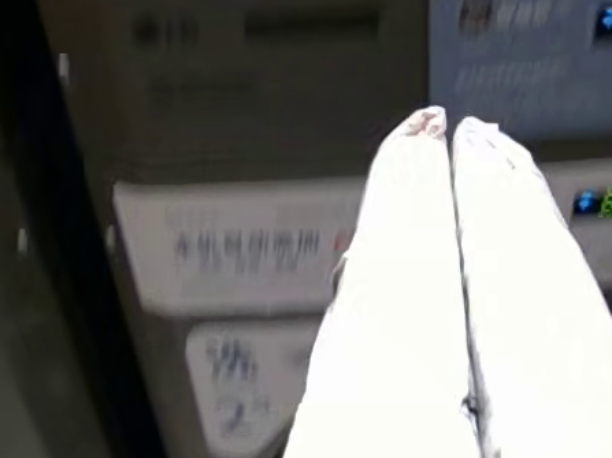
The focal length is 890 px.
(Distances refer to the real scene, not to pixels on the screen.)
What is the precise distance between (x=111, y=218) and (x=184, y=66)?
5.50 inches

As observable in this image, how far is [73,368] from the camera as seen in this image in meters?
0.73

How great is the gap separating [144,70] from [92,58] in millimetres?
32

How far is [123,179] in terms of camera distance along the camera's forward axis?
1.917 feet

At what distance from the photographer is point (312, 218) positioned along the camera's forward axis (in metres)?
0.59

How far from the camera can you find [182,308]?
2.128ft

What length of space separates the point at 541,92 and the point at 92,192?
304 mm

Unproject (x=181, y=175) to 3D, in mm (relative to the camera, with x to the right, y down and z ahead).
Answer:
(-78, -34, 573)

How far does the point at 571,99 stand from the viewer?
0.54 m

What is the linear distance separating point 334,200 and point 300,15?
132 mm

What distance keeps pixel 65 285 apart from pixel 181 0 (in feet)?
0.94

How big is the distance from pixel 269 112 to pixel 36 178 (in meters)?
0.19

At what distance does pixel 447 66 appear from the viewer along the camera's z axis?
1.705 ft

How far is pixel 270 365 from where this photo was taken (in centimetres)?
68.4

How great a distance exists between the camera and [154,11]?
0.50m

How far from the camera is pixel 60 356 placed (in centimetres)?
71.9

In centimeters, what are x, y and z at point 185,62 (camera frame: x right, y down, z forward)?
(-6.9, -9.6, 52.1)

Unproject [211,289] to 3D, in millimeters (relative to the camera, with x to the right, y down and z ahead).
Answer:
(-66, 42, 635)
